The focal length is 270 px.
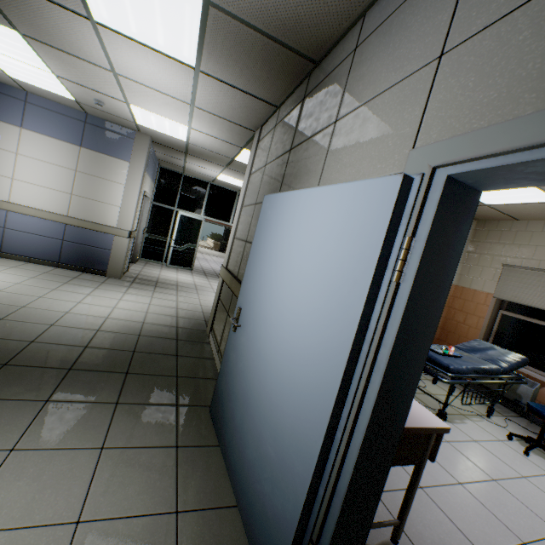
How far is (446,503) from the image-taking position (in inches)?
87.2

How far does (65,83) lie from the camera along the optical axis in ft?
14.1

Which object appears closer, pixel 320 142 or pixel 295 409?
pixel 295 409

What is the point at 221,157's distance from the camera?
20.3ft

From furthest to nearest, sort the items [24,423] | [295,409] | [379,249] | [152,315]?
1. [152,315]
2. [24,423]
3. [295,409]
4. [379,249]

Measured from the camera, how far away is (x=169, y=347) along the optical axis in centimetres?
362

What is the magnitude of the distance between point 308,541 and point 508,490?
8.62ft

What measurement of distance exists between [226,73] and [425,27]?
2252mm

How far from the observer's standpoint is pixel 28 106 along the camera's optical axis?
5.29m

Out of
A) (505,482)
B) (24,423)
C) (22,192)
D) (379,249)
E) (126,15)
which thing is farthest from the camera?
(22,192)

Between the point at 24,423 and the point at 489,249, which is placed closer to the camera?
the point at 24,423

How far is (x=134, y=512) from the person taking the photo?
1544 mm

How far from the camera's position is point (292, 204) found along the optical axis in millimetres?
1835

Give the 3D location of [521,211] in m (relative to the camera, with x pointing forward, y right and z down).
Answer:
(4.61, 4.22, -1.03)

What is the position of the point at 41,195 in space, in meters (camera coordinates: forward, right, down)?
(5.60, -4.75, -1.58)

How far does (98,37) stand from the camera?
288cm

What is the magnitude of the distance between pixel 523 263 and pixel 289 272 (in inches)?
216

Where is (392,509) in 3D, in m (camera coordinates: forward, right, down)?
(2.02, 0.89, 1.76)

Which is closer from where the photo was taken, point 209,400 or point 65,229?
point 209,400

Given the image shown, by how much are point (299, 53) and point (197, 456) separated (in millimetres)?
3364

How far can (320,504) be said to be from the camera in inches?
46.8

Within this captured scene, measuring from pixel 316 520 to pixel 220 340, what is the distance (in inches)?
102

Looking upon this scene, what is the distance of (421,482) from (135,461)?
2.35 m
